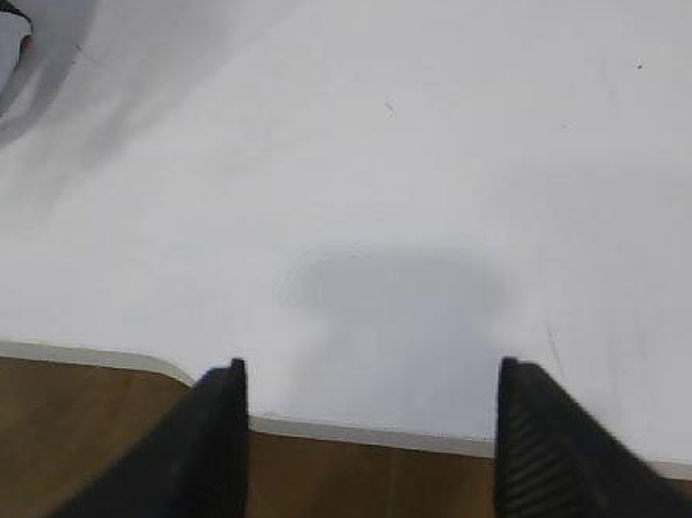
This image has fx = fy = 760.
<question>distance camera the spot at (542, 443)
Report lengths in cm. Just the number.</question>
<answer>9.4</answer>
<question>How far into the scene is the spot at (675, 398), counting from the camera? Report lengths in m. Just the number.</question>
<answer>0.332</answer>
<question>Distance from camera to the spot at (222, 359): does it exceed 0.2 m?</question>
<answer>yes</answer>
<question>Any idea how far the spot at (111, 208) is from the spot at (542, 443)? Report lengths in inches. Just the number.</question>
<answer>14.0</answer>
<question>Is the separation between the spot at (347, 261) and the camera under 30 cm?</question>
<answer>no</answer>
